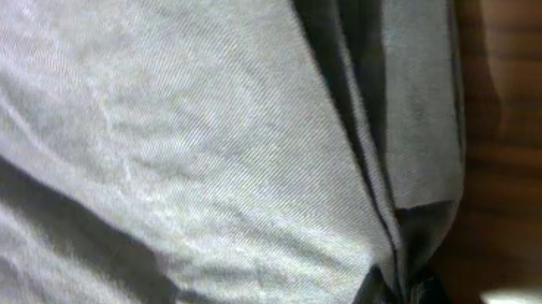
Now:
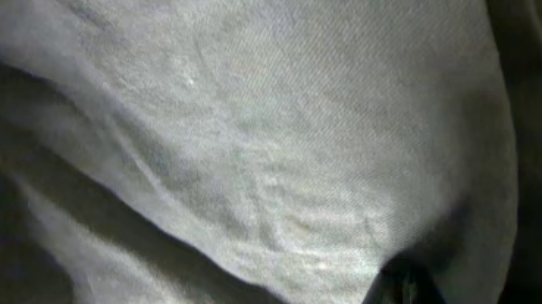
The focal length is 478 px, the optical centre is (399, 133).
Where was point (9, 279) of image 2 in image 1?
out of view
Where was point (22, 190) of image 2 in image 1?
out of view
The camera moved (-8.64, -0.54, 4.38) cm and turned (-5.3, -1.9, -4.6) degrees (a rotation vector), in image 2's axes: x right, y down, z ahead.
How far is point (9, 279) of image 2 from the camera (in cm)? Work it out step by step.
Match in image 1: out of view, so can't triangulate
Depth by eye ≈ 15.9 cm
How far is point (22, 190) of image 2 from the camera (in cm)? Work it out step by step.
Match in image 1: out of view, so can't triangulate
Depth by eye ≈ 14.1 cm
